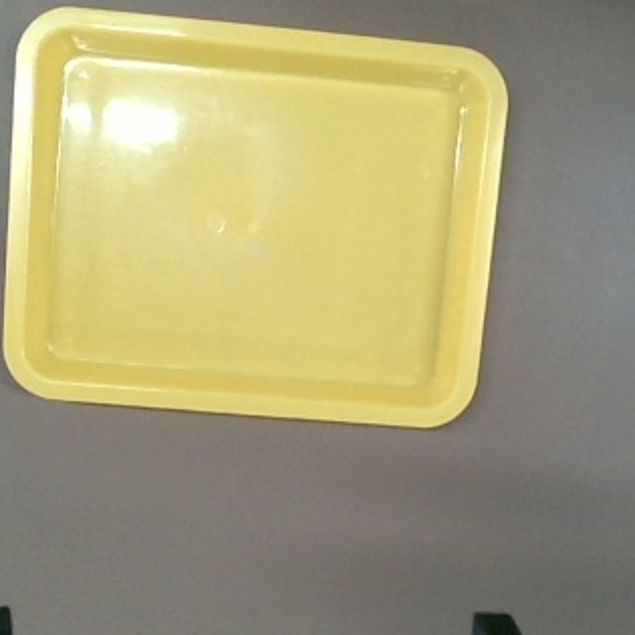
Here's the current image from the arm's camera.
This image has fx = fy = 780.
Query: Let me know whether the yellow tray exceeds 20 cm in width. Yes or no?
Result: yes
